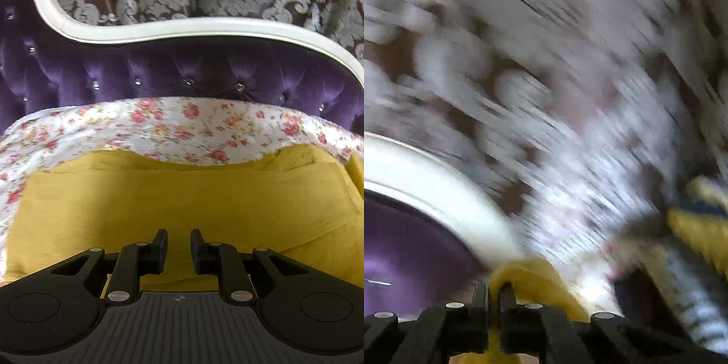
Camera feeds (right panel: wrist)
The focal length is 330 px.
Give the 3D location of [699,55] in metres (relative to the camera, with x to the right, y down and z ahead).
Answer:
(0.131, -0.107, 0.237)

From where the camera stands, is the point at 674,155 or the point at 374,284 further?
the point at 674,155

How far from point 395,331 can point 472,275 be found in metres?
0.23

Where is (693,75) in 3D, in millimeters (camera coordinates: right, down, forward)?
(128, -92, 248)

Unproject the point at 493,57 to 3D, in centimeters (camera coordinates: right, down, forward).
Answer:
(-3.8, -9.9, 24.3)

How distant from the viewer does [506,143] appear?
0.933 feet

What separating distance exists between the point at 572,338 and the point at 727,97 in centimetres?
25.2

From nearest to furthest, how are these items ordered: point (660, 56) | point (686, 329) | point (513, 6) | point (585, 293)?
point (686, 329)
point (513, 6)
point (660, 56)
point (585, 293)

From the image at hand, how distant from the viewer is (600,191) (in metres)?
0.33

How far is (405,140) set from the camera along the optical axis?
275mm

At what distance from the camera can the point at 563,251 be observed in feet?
1.04

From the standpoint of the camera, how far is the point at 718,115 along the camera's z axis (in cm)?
25.6

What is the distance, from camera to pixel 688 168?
292 millimetres

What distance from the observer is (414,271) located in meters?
0.27

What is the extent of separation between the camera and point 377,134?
262 millimetres

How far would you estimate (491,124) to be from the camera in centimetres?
27.6

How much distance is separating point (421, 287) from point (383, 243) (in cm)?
5.4

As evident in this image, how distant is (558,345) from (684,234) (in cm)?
16.2

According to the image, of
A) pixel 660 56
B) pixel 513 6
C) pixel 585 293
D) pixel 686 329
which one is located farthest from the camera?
pixel 585 293

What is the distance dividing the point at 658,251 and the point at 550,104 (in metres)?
0.14

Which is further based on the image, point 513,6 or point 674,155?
point 674,155

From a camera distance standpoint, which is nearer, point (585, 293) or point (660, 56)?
point (660, 56)
